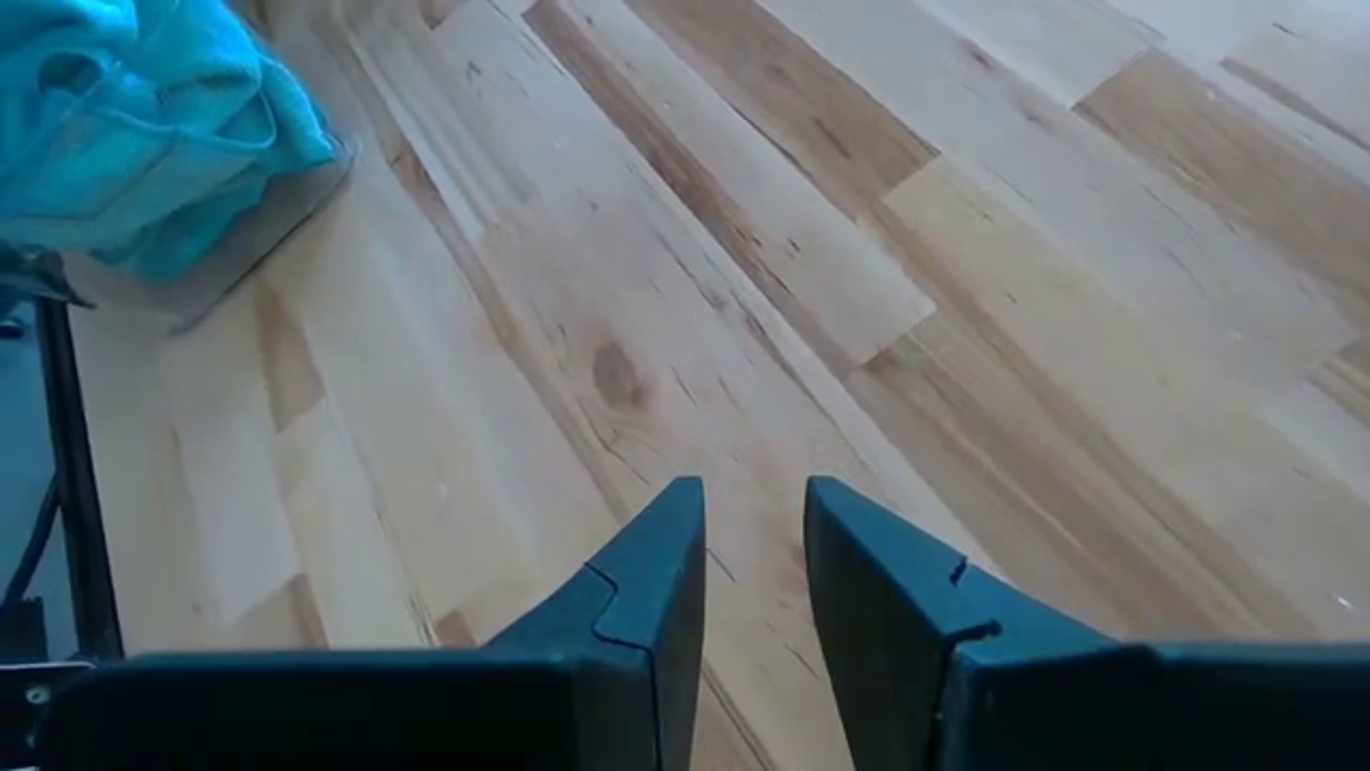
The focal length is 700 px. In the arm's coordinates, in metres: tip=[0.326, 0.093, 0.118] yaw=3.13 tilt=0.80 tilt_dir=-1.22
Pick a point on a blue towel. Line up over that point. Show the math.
Blue towel: pixel (159, 116)
Going straight down, the gripper lands at: (866, 587)
Error right in the image ≈ -0.268 m
Error up in the image ≈ 0.191 m
Image right, in the arm's axes = (cos(yaw), sin(yaw)) = (cos(3.13), sin(3.13)) = (-1.000, 0.012)
Image up, in the arm's axes = (-sin(yaw), cos(yaw)) = (-0.012, -1.000)
Move = error right * image right + error up * image up = -0.268 * (-1.000, 0.012) + 0.191 * (-0.012, -1.000) = (0.266, -0.194) m
Target = tip + move = (0.326, 0.093) + (0.266, -0.194) = (0.592, -0.101) m
Length of the move = sqrt(0.266^2 + (-0.194)^2) = 0.329 m
Lined up before moving (within 0.02 m)? 0.329 >= 0.02, so no
